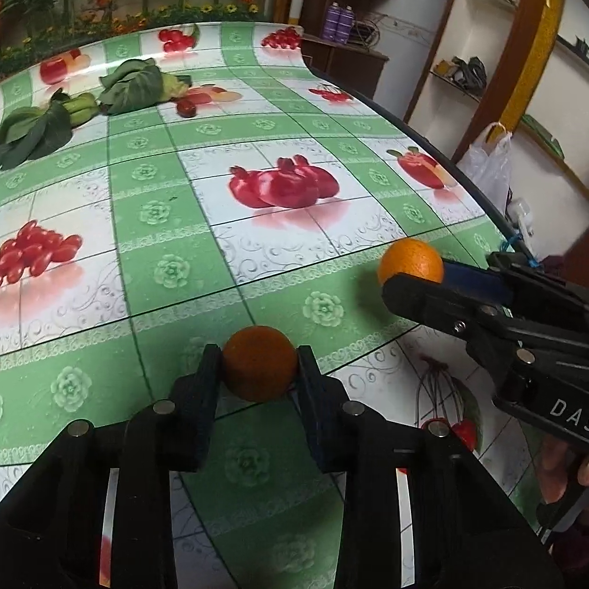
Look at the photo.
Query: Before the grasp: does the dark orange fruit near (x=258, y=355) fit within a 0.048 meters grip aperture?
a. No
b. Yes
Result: b
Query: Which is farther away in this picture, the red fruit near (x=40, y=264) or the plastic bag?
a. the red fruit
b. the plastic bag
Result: b
